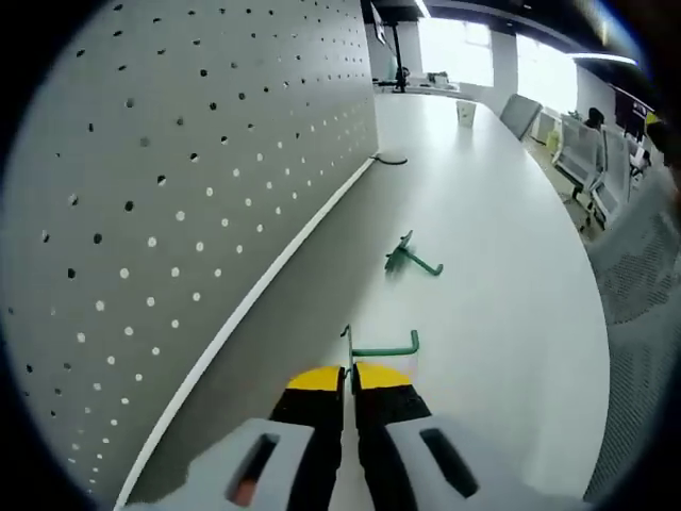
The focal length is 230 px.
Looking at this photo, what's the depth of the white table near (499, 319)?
0.141m

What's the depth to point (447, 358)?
0.131m

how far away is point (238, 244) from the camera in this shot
0.159m

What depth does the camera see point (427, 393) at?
0.117m

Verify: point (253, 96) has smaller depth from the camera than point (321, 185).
yes

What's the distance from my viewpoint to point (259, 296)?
0.189m

